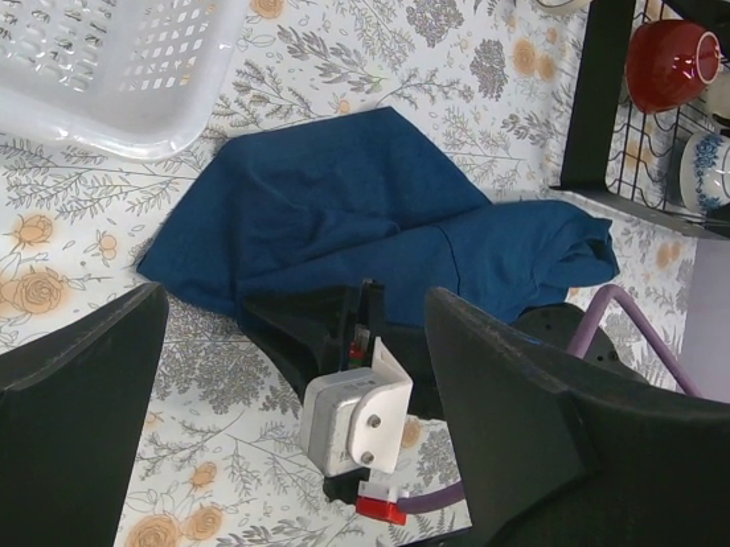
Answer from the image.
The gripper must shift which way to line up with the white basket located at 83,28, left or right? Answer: Left for the white basket located at 83,28.
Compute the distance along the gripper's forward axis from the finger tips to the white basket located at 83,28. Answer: That'd be 22.3 cm.
